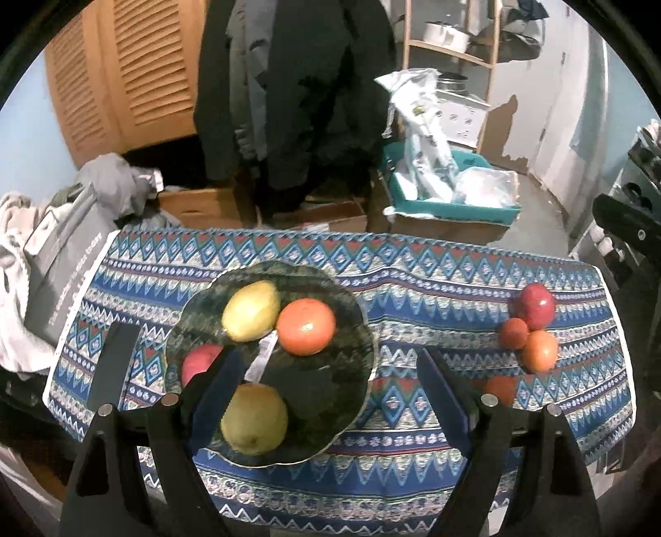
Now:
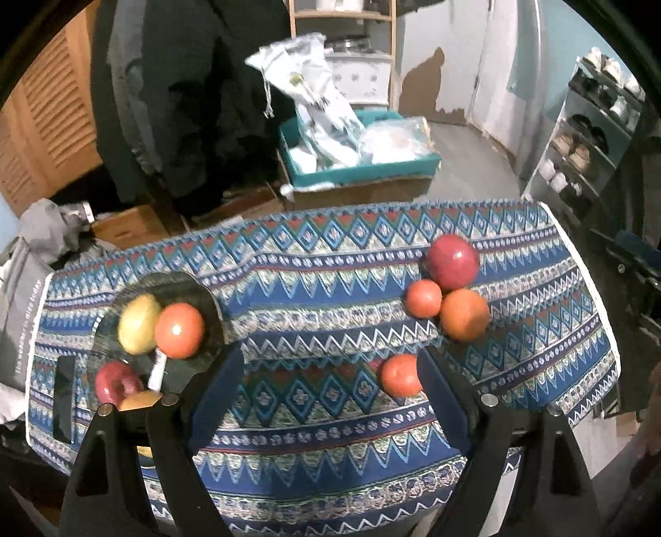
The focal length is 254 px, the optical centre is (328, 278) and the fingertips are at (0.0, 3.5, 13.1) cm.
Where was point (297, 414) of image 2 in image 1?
[417, 419]
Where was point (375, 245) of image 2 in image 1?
[478, 281]
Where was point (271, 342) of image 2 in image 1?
[402, 351]
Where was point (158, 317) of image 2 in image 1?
[279, 308]
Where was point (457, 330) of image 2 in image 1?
[535, 363]
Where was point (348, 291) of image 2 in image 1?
[457, 317]
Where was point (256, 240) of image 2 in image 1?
[385, 255]
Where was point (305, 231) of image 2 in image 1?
[426, 257]
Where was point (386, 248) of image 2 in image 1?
[486, 285]
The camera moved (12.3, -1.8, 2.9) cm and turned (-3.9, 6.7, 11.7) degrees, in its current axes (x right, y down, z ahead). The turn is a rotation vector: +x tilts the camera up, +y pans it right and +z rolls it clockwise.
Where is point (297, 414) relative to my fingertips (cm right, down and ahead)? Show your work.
Same point in image 1: (417, 419)
Lens distortion: too large to triangulate
Depth ≈ 21.8 cm
Right of the camera ≈ -3.0 cm
Down from the camera ≈ 13.1 cm
Offset = (right, down, depth) − fingertips = (-3.0, 13.1, 21.8) − (0.0, 3.5, 13.1) = (-3.0, 9.6, 8.7) cm
Between the fingers? no
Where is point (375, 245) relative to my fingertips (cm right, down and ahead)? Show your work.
Same point in image 1: (478, 281)
Lens distortion: too large to triangulate
Depth ≈ 34.5 cm
Right of the camera = (x − centre x) × depth ÷ focal length = (375 − 328) × 34.5 ÷ 254 = 6.4 cm
Down from the camera = (y − centre y) × depth ÷ focal length = (245 − 278) × 34.5 ÷ 254 = -4.5 cm
Offset = (right, down, depth) − fingertips = (6.4, -4.5, 34.5) − (0.0, 3.5, 13.1) = (6.4, -8.0, 21.4) cm
Between the fingers? no
